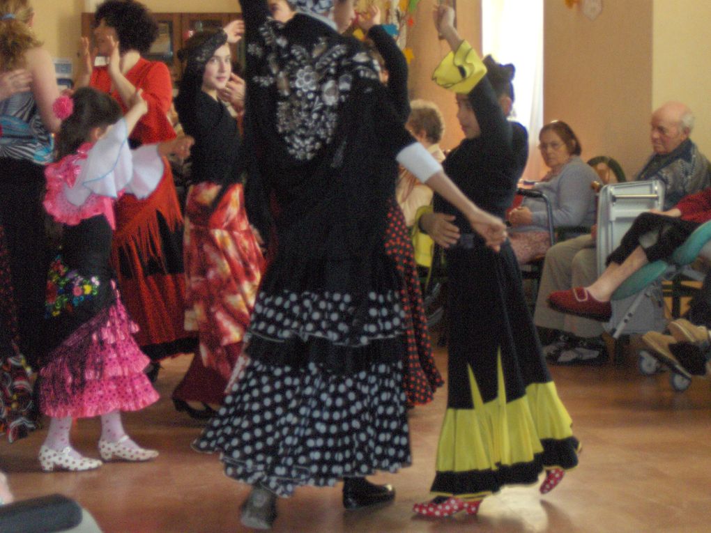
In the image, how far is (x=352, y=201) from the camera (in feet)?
13.5

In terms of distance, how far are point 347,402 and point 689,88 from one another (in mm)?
5449

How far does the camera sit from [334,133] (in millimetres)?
4090

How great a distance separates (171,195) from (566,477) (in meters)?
2.55

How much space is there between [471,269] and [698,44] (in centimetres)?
506

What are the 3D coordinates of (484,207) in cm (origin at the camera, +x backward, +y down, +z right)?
(-448, -16, 34)

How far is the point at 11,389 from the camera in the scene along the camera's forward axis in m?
5.70

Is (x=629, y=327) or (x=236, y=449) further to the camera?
(x=629, y=327)

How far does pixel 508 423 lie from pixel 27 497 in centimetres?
146

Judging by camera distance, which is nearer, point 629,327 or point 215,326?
point 215,326

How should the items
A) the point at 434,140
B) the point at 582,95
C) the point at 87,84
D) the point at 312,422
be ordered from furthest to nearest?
the point at 582,95
the point at 434,140
the point at 87,84
the point at 312,422

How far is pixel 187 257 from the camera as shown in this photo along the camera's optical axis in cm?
627

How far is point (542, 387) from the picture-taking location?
4.46 metres

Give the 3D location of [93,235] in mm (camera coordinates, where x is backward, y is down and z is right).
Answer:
(-5440, -99, -841)

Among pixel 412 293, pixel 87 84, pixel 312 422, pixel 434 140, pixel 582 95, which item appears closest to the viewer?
pixel 312 422

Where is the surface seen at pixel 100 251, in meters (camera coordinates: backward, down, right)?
(-5.47, -0.05, -0.82)

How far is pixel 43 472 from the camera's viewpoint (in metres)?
5.41

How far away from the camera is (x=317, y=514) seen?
180 inches

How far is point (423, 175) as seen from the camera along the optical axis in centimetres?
403

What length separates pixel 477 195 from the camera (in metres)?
4.48

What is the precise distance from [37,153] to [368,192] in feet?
7.22

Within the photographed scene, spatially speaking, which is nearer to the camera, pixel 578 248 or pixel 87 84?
pixel 87 84

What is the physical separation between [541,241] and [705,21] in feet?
4.85
